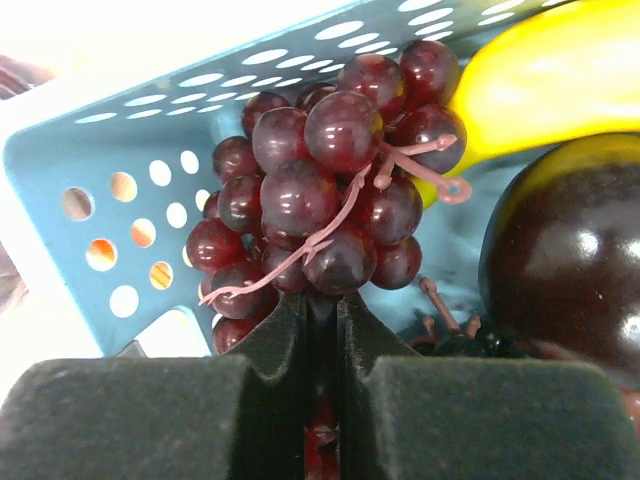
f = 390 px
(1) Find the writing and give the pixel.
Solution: not visible
(2) How far is the spot at 600,268 from me, looking through this camera? Roughly is fine. Spell it out.
Solution: four inches
(3) Give me the range from the camera to the yellow banana @ 540,71. Roughly is fine. Spell it out.
Solution: four inches
